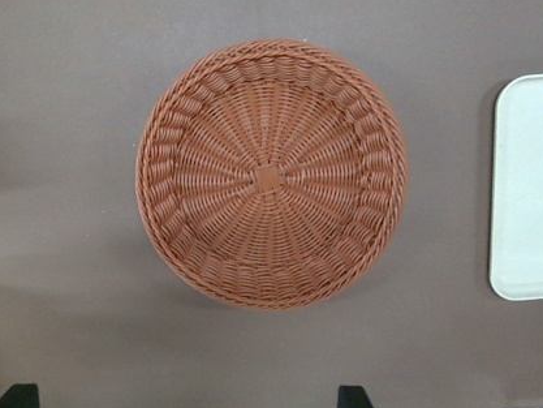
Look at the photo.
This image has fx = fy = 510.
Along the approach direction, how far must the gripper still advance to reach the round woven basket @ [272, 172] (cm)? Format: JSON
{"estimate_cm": 43.4}
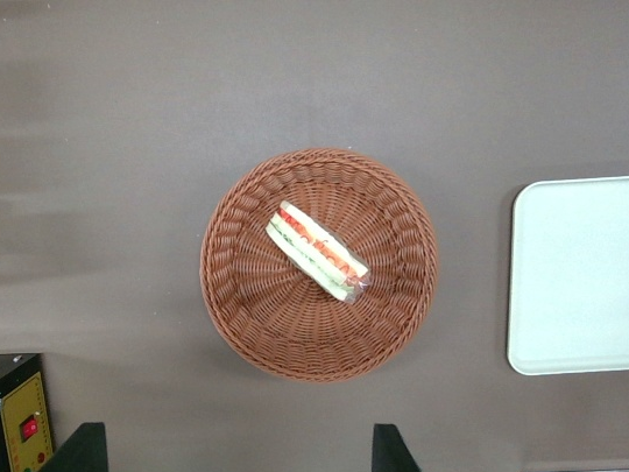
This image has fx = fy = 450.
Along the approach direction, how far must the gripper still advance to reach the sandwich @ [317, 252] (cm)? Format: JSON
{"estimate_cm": 35.8}
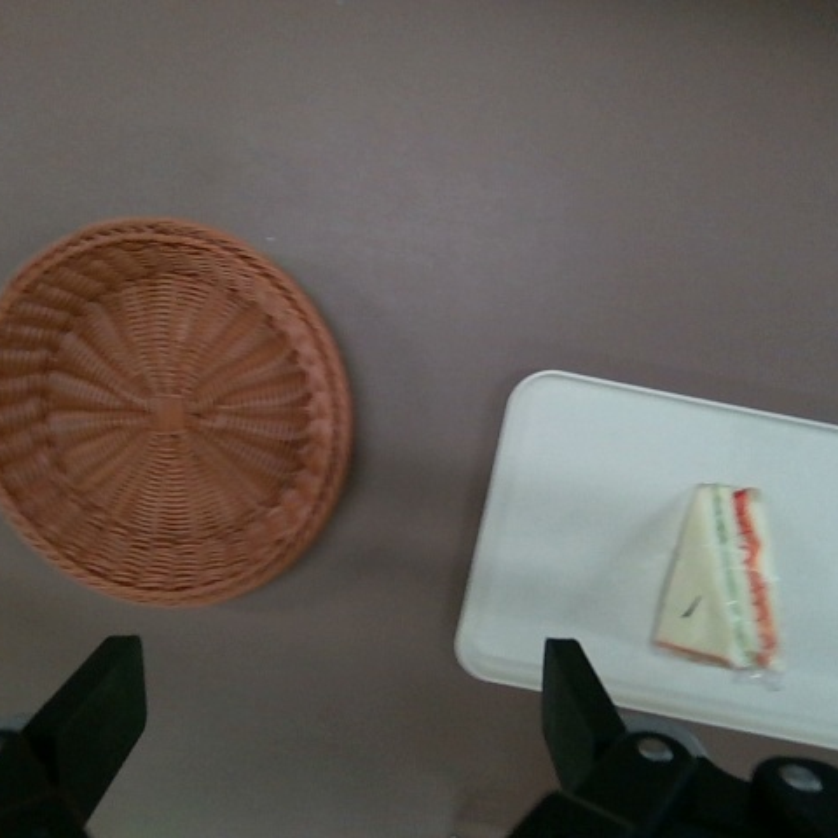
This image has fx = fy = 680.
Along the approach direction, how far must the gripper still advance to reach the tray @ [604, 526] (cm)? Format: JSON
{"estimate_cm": 37.7}
